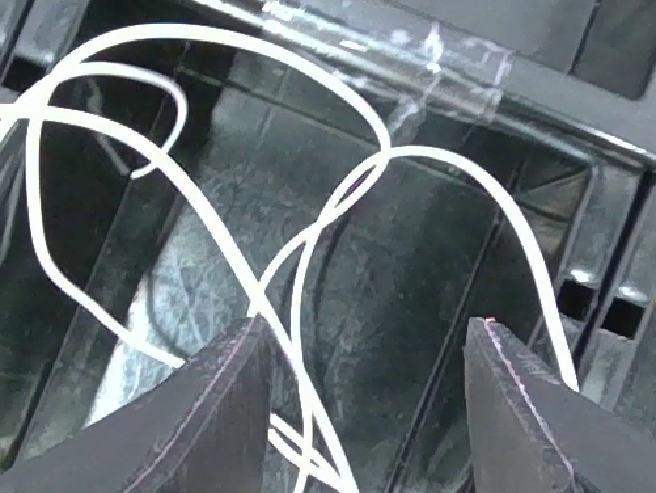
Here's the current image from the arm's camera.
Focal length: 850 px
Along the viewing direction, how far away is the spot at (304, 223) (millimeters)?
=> Roughly 236 mm.
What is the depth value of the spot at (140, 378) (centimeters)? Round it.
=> I'd say 24 cm.
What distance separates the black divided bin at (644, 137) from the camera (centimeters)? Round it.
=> 15 cm from the camera.
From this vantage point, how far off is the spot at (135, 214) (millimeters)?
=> Depth: 236 mm.
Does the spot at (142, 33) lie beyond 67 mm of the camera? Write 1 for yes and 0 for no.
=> 1
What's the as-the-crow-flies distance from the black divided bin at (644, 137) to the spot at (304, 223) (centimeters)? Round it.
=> Close to 11 cm.
